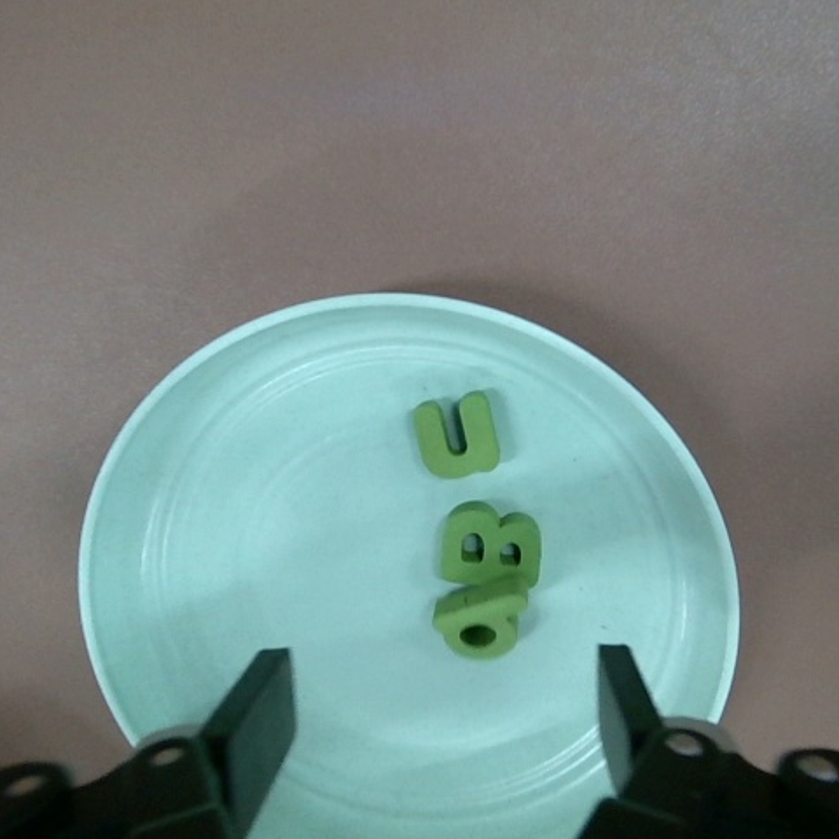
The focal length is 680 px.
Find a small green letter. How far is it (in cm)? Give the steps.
Pixel: (464, 455)
Endpoints: (420, 445), (493, 428)
Span in the image = sqrt((493 - 420)**2 + (445 - 428)**2) = 75 px
Physical span ~ 2.3 cm
Depth = focal length * physical span / span in the image = 680 * 2.3 / 75 = 20.9 cm
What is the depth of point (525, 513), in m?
0.215
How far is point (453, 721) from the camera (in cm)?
23.4
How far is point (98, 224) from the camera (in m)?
0.207
